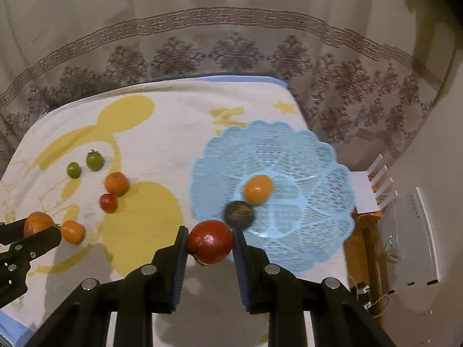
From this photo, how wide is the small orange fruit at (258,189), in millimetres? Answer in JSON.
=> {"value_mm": 44}
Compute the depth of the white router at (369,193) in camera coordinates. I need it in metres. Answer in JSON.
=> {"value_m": 0.717}
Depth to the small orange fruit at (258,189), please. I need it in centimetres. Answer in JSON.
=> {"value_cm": 25.0}
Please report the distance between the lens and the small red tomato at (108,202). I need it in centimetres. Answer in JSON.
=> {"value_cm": 27.8}
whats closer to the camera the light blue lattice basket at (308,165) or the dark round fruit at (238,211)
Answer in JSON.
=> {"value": "dark round fruit"}
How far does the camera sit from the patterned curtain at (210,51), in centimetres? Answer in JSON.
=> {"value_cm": 44.8}
